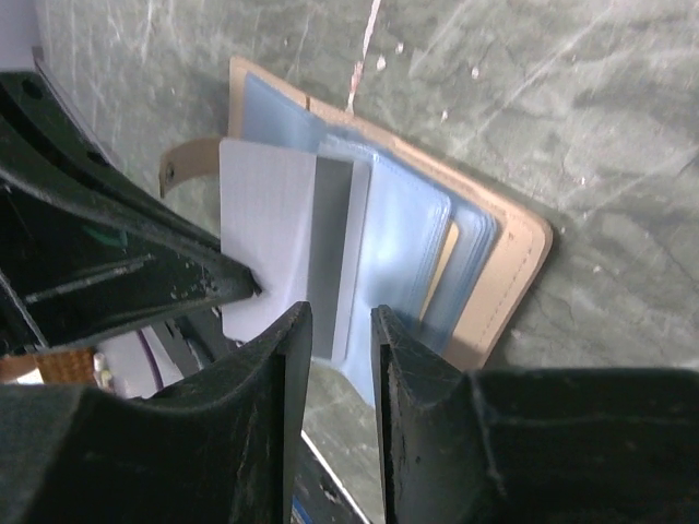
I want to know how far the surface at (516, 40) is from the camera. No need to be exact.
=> 0.11 metres
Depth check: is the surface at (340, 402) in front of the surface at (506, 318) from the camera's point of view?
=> no
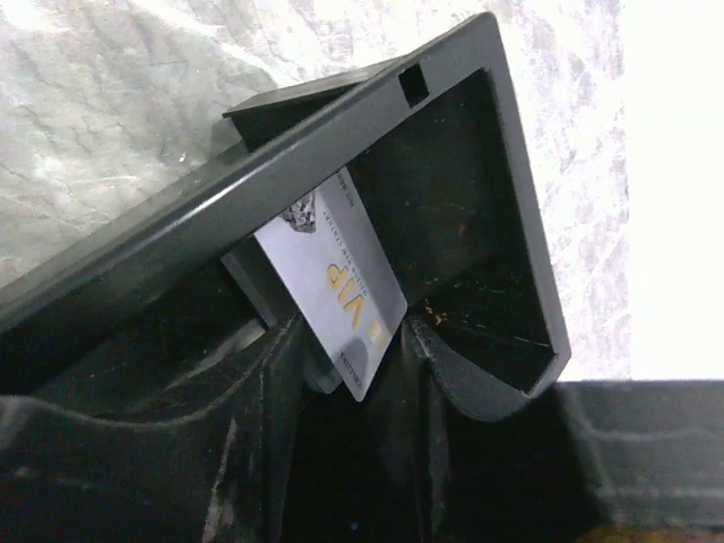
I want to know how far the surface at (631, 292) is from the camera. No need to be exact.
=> 0.43 metres
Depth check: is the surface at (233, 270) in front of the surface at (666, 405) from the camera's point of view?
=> no
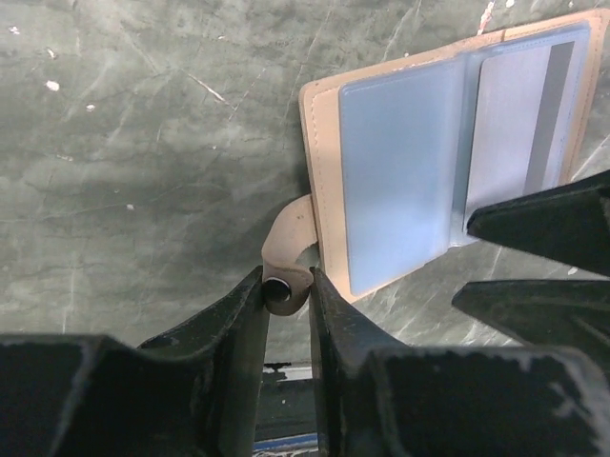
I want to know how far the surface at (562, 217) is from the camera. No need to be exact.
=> 0.14 metres
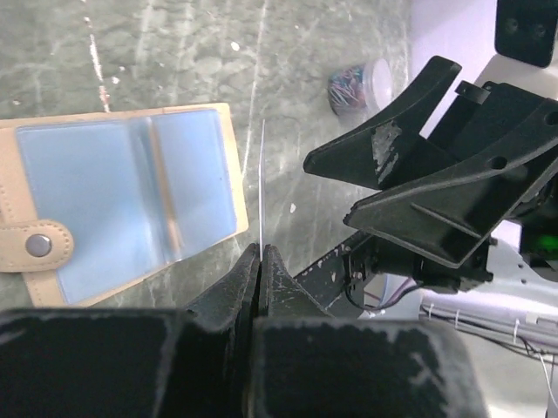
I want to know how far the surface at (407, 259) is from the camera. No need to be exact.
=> 0.48 metres
